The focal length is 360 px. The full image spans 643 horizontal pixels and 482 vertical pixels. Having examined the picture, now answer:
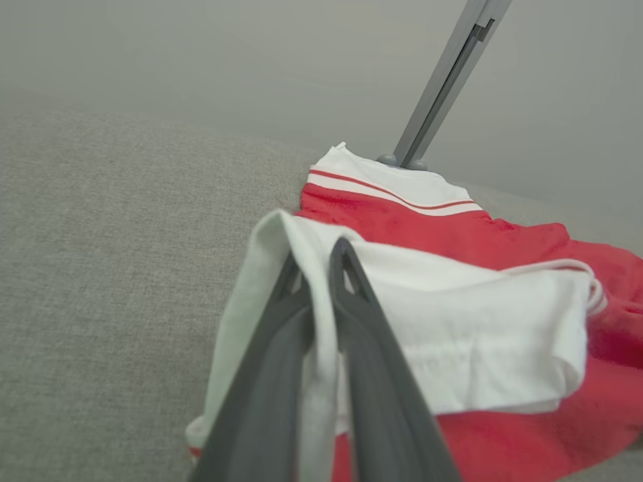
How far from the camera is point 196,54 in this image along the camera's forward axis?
52.4cm

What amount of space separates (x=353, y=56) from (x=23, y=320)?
0.54 metres

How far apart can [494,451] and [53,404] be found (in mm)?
181

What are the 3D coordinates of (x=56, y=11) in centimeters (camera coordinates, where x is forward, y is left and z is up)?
(46.9, 36.8, 31.7)

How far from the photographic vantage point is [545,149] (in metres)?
0.70

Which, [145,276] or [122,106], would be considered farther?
[122,106]

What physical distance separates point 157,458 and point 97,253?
0.343 feet

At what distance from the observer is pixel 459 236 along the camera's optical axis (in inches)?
11.23

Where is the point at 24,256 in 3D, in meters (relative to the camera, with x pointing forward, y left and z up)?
(0.169, 0.141, -0.008)

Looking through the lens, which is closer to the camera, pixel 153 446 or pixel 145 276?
pixel 153 446

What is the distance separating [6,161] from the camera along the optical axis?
8.45 inches

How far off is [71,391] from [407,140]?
642mm

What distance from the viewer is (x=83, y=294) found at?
16.4cm

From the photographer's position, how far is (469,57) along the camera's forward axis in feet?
1.86

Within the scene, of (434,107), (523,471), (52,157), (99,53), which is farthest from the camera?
(434,107)

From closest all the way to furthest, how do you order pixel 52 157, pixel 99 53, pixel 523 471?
pixel 523 471, pixel 52 157, pixel 99 53

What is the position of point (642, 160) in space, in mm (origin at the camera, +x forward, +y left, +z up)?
(740, -713, 178)

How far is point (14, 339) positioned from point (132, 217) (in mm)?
85

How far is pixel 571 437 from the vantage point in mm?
171

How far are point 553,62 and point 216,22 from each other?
56.3cm

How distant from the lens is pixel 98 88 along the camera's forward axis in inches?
21.64

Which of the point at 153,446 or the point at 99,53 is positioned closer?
the point at 153,446

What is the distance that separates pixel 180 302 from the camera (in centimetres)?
17.4
